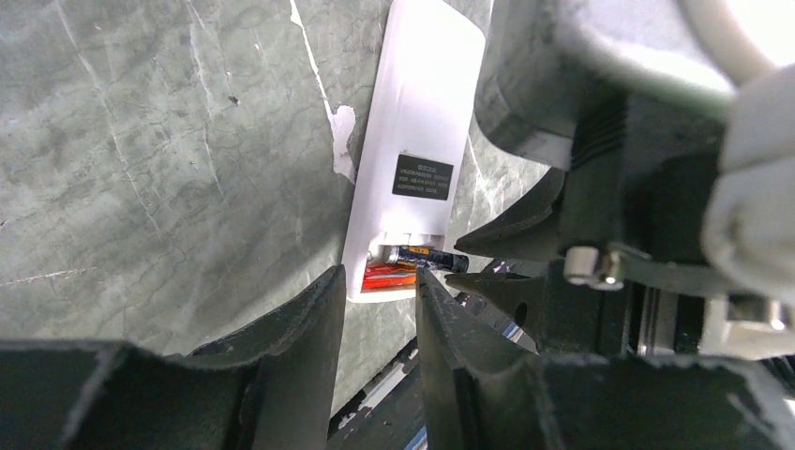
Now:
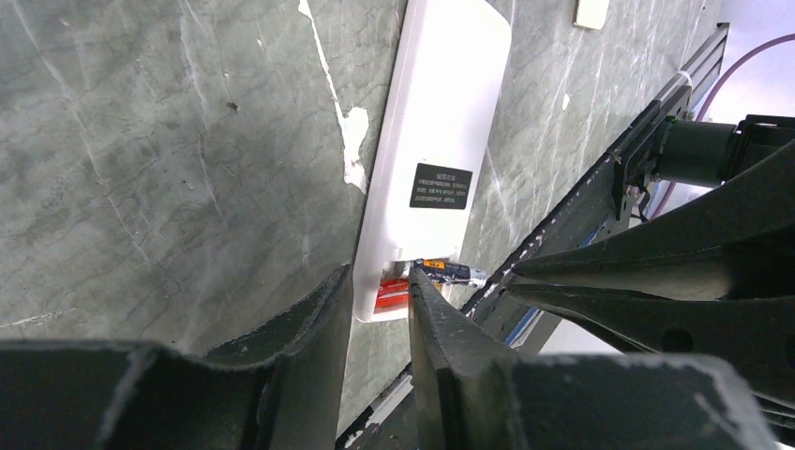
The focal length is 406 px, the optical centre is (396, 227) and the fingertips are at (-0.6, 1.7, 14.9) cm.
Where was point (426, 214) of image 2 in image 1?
[408, 202]
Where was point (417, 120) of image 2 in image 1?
[397, 115]
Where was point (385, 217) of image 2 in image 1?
[370, 202]
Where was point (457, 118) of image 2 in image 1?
[435, 115]
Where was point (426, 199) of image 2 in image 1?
[408, 187]
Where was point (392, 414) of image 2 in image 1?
[385, 400]
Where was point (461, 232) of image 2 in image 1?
[444, 222]
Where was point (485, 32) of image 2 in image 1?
[459, 40]
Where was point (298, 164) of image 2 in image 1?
[291, 153]
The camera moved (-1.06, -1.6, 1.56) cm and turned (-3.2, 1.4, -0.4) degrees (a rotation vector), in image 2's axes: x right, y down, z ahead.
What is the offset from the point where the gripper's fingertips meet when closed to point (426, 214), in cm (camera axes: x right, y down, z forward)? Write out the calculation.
Same point in image 1: (408, 202)
Lens distortion: small
With the camera's turn undone = (408, 202) rotated by (3.2, -1.4, 0.4) degrees = (398, 179)
Disparity in y = 179 - 214 = -35 px
Pixels from centre = 179 - 227 = -48 px
Depth = (focal length · move down - pixels from centre · move ahead) / disparity = (406 · (-1.6) - (-48) · 1.56) / (-35) = (-649.6 - (-74.88)) / (-35) = -574.72 / (-35) = 16.4 cm
Right of the camera = (x - centre x) · depth / focal length = (426 - 396) · 16.4 / 406 = 1.2 cm
Down from the camera = (y - centre y) · depth / focal length = (214 - 227) · 16.4 / 406 = -0.5 cm
Offset = (right, down, depth) - fingertips = (1.2, -0.5, 16.4) - (-0.6, 1.7, 14.9) = (1.8, -2.2, 1.5) cm
Is that point where the fingertips would close? no
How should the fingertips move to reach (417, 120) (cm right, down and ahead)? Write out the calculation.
Same point in image 1: (397, 115)
Lens distortion: small
With the camera's turn undone = (397, 115) rotated by (3.2, -1.4, 0.4) degrees = (388, 90)
Disparity in y = 90 - 120 = -30 px
Pixels from centre = 90 - 227 = -137 px
Depth = (focal length · move down - pixels from centre · move ahead) / disparity = (406 · (-1.6) - (-137) · 1.56) / (-30) = (-649.6 - (-213.72)) / (-30) = -435.88 / (-30) = 14.5 cm
Right of the camera = (x - centre x) · depth / focal length = (417 - 396) · 14.5 / 406 = 0.8 cm
Down from the camera = (y - centre y) · depth / focal length = (120 - 227) · 14.5 / 406 = -3.8 cm
Offset = (right, down, depth) - fingertips = (0.8, -3.8, 14.5) - (-0.6, 1.7, 14.9) = (1.4, -5.5, -0.4) cm
Is that point where the fingertips would close? no
